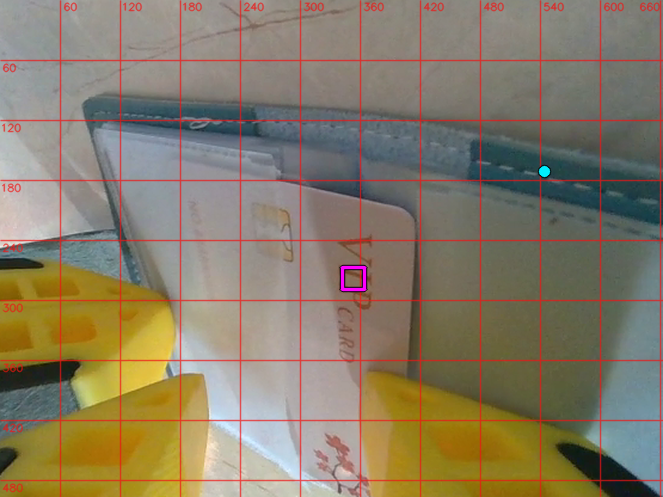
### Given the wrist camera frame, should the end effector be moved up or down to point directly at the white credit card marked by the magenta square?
Looks like up.

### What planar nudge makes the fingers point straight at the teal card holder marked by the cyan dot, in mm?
Roughly 35 mm to the right and 51 mm up.

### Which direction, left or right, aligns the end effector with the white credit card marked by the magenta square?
Easy: right.

